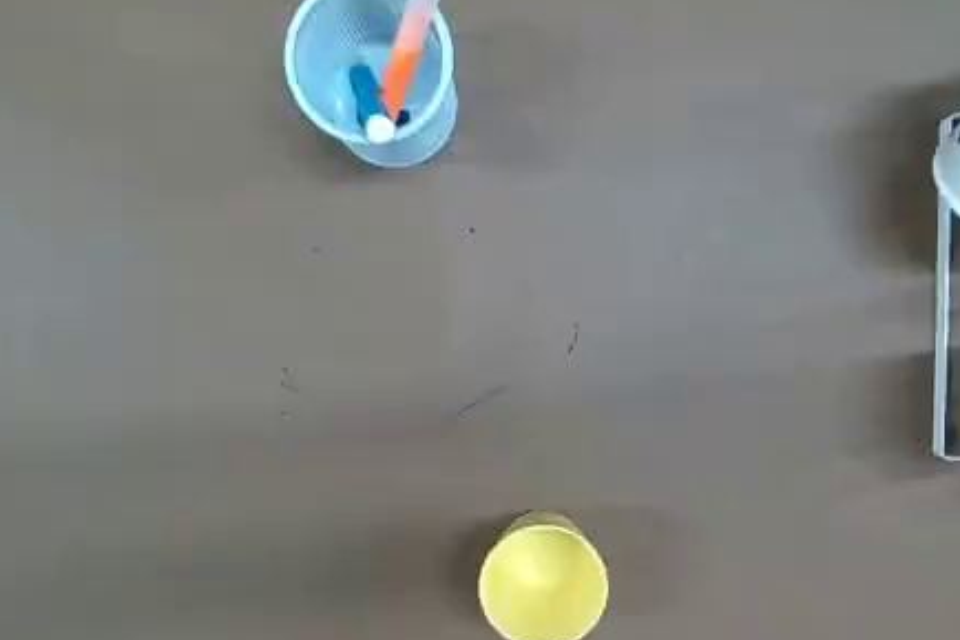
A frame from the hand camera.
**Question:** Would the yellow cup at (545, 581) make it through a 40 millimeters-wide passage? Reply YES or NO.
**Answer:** NO

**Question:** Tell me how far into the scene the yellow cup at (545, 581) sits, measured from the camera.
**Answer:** That's 21.0 inches.

